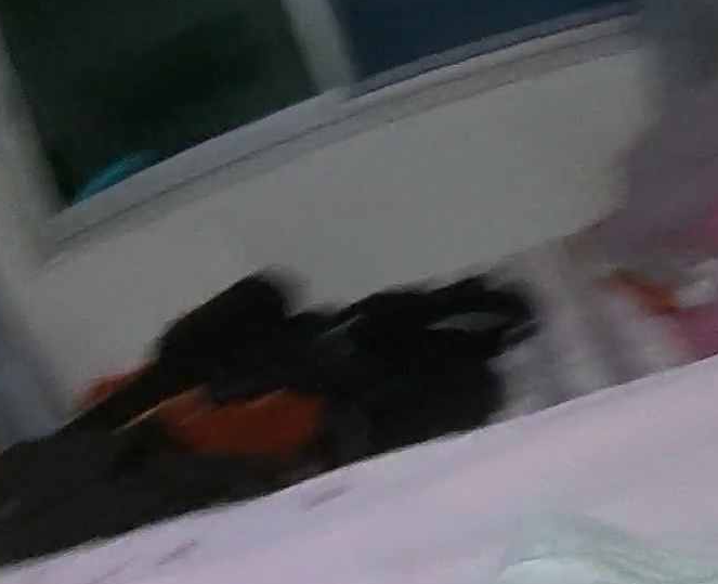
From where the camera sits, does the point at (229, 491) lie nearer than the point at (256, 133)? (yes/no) Yes
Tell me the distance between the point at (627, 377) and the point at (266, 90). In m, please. 1.21 metres
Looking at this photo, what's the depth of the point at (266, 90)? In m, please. 1.93 metres
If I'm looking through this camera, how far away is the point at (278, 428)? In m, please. 1.19 metres
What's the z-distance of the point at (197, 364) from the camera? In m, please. 1.50 metres
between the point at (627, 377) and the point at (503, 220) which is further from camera The point at (503, 220)
